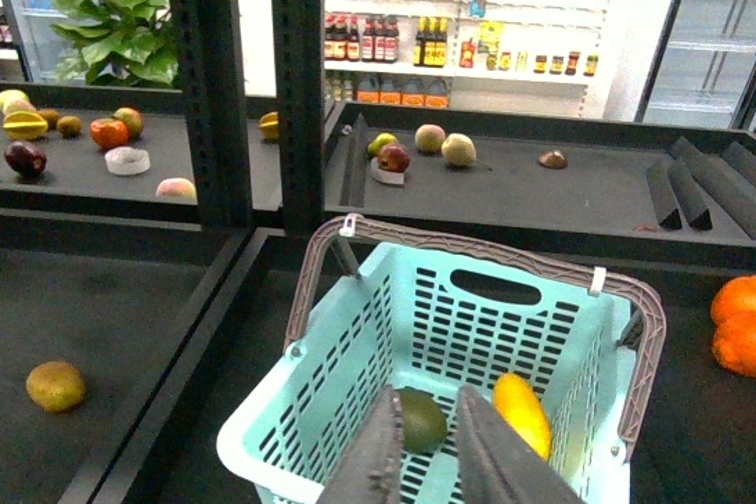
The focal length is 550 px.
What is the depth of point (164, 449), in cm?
58.8
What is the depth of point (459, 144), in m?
1.444
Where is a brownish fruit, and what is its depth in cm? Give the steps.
Position in the image: (57, 387)
Edges: (47, 362), (64, 412)
Size in the image = sqrt((64 - 47)**2 + (412 - 362)**2) = 53 px
Actual size ~ 6.7 cm
Distance = focal length * actual size / size in the image = 550 * 6.7 / 53 = 69.5 cm
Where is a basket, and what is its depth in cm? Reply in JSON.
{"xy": [495, 317], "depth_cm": 66.7}
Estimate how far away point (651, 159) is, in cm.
159.4
